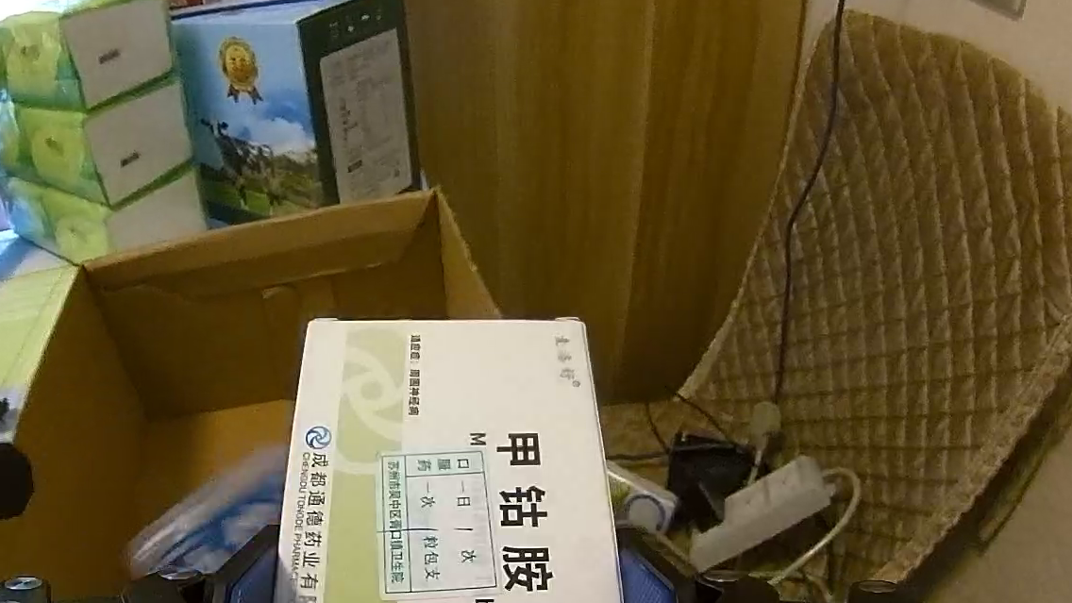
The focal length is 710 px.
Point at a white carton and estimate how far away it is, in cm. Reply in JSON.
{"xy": [447, 552], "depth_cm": 12.6}
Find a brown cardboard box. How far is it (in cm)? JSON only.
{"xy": [169, 364], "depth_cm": 41.4}
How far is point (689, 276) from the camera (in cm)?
89.5
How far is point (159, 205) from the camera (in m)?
0.542
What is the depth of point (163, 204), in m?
0.546
